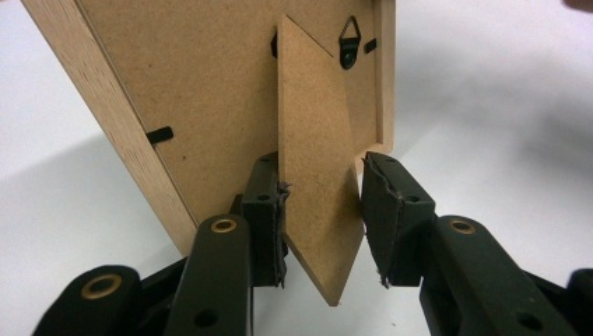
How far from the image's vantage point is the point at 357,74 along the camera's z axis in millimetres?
136

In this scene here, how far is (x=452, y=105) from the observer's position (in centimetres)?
21.0

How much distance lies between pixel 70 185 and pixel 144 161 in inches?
4.04

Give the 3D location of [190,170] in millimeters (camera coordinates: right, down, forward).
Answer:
(-33, 1, 97)

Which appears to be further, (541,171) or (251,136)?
(541,171)

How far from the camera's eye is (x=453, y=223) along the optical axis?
0.064 metres

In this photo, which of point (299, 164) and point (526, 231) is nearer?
point (299, 164)

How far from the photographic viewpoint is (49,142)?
169mm

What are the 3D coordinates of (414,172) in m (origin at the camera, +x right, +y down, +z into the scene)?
(0.069, 0.003, 0.174)

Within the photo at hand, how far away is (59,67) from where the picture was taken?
204 millimetres

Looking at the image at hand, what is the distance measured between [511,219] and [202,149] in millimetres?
163

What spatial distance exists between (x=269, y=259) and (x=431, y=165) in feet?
0.466

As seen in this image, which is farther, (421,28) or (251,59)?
(421,28)

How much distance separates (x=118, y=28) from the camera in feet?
0.267

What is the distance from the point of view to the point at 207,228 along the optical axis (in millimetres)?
63

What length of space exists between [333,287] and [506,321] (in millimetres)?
39

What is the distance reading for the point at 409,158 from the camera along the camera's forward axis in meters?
0.179
